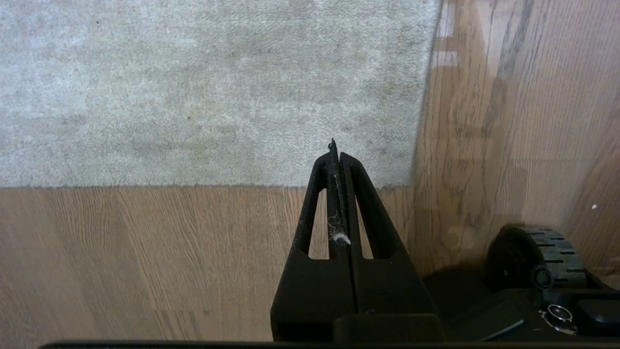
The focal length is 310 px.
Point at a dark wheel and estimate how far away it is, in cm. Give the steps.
Location: (528, 248)
Edges: (487, 258), (578, 256)
Span in the image = √((578 − 487)² + (258 − 256)²) = 91 px
Actual span ≈ 13.2 cm
Distance from the camera = focal length × actual span ÷ span in the image = 310 × 13.2 ÷ 91 = 45.0 cm
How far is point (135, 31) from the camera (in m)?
0.410
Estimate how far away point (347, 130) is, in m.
0.450
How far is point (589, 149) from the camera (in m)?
0.472
